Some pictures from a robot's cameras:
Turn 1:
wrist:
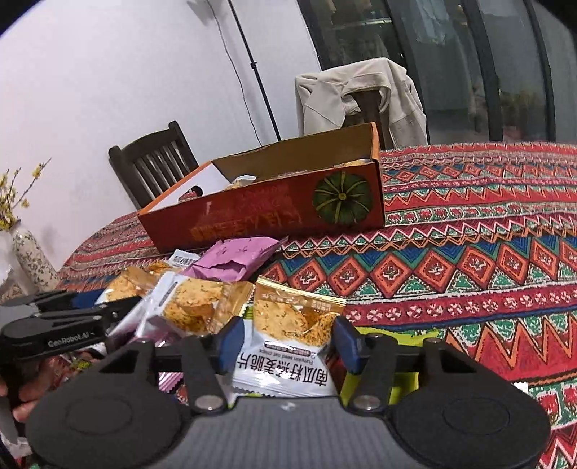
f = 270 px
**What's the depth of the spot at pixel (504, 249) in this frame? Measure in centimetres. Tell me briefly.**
Roughly 17.2 centimetres.

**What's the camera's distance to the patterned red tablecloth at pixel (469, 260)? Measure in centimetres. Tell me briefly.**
Maybe 17.9 centimetres.

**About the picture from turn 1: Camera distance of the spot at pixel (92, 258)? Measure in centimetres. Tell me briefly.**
Looks like 50.5 centimetres.

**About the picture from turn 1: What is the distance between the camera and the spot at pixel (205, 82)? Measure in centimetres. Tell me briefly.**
That's 116.2 centimetres.

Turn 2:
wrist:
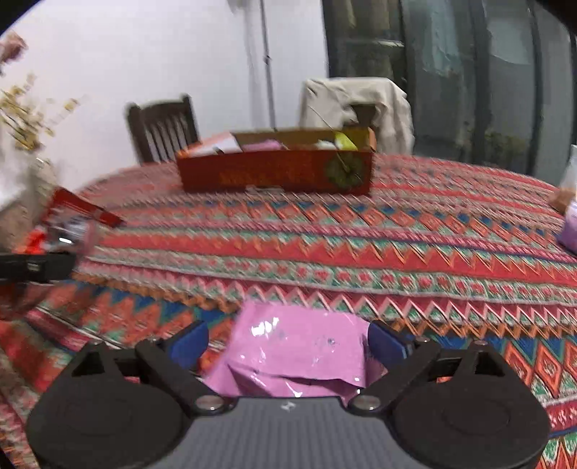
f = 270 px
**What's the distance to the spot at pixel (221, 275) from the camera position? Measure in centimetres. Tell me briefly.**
Close to 23.7 centimetres.

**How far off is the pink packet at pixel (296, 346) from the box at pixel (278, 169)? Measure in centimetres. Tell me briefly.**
Straight line: 30.9 centimetres.

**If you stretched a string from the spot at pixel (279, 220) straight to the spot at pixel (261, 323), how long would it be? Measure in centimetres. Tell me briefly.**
roughly 20.3 centimetres

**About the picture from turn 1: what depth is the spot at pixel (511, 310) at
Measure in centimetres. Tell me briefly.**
12.9 centimetres.

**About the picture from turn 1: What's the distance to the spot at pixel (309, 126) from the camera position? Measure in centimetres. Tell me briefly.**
The depth is 103.1 centimetres.

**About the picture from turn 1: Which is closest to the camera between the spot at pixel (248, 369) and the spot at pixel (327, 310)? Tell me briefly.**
Pretty sure it's the spot at pixel (248, 369).

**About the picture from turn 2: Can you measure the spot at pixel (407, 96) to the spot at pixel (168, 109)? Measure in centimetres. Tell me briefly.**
Approximately 156.6 centimetres.

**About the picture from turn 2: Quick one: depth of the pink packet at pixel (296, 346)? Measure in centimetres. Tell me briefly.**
Looks like 12.1 centimetres.

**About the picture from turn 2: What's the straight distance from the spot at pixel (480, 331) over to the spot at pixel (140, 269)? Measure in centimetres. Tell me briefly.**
Somewhere around 31.8 centimetres.

